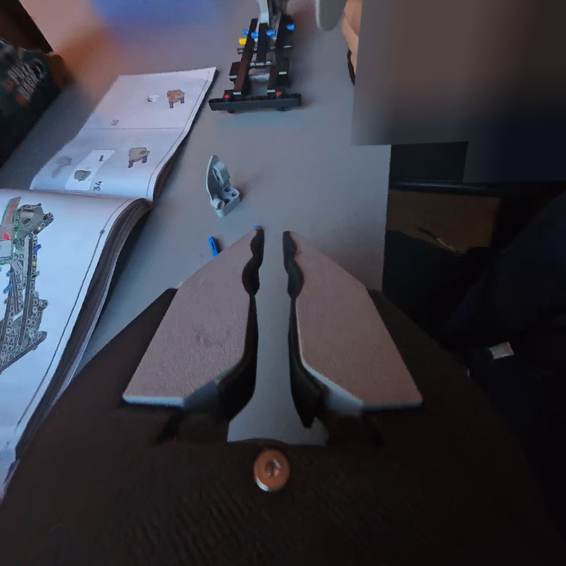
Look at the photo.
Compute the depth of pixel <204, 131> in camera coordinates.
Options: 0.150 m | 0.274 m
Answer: 0.274 m
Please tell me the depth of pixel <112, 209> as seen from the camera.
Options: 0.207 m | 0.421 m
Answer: 0.207 m
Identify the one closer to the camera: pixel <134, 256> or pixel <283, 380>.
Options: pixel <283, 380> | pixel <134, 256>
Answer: pixel <283, 380>
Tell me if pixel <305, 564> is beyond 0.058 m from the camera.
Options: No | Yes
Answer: No
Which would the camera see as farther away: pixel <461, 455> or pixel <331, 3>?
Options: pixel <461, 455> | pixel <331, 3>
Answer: pixel <331, 3>
